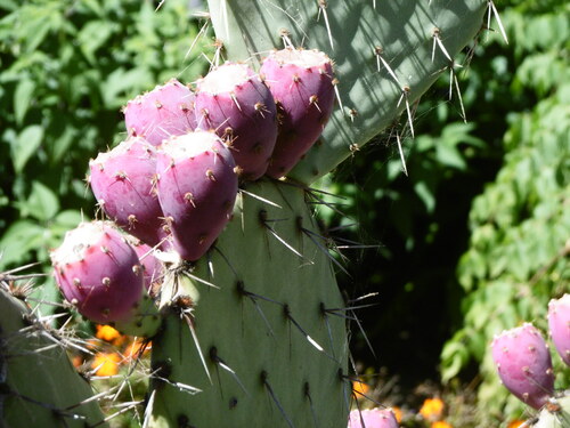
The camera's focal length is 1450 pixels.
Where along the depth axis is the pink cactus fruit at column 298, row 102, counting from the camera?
That's 69.0 centimetres.
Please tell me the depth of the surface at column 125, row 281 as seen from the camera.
Approximately 61.5 centimetres.
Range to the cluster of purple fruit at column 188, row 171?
62.5 centimetres, roughly.
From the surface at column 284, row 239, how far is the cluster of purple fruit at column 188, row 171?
I get 10.8 centimetres.
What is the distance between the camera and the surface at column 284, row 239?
I'd estimate 72.0 centimetres.
